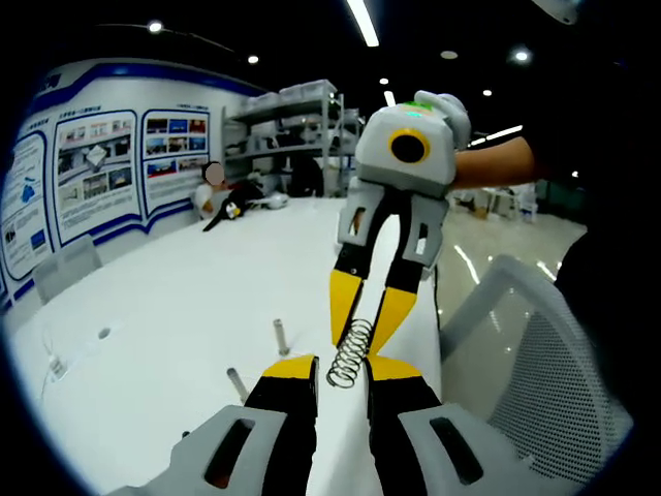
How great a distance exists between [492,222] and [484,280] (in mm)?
5069

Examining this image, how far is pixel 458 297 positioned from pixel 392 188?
2049 mm

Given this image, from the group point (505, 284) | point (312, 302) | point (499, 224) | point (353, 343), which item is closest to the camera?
point (353, 343)

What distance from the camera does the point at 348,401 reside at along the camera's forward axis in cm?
21.3

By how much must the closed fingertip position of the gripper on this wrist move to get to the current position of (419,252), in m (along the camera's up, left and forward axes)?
(0.059, -0.055, 0.033)

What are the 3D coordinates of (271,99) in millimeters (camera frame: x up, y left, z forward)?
(1830, 792, 2058)

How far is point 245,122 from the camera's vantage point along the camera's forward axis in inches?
98.63

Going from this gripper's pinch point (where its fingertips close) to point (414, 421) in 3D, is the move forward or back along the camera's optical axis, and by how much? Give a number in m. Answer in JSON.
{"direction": "back", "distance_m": 0.062}

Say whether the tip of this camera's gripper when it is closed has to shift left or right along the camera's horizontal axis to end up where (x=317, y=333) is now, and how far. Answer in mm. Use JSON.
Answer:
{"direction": "left", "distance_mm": 35}

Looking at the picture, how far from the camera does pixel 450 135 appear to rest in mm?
122

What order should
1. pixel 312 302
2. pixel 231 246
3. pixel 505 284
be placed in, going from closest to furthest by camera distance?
pixel 505 284 → pixel 312 302 → pixel 231 246

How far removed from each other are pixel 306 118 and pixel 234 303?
11.458ft

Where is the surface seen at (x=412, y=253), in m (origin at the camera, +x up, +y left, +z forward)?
(0.000, -0.051, 0.144)

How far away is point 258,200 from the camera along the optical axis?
1.267m

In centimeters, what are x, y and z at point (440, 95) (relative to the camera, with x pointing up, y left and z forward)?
(12.4, -8.1, 12.5)

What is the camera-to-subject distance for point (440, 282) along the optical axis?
208.4 centimetres

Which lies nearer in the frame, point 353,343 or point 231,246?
point 353,343

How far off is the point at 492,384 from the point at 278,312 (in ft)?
1.169

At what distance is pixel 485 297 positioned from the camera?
0.254 meters

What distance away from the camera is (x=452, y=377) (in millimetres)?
240

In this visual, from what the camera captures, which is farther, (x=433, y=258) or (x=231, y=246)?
(x=231, y=246)

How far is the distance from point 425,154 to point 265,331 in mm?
328

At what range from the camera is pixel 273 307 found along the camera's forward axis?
15.31 inches

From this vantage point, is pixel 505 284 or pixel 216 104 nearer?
pixel 505 284

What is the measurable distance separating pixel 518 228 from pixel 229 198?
5.399 metres

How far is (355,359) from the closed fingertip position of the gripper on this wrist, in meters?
0.015

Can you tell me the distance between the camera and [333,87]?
2.013 m
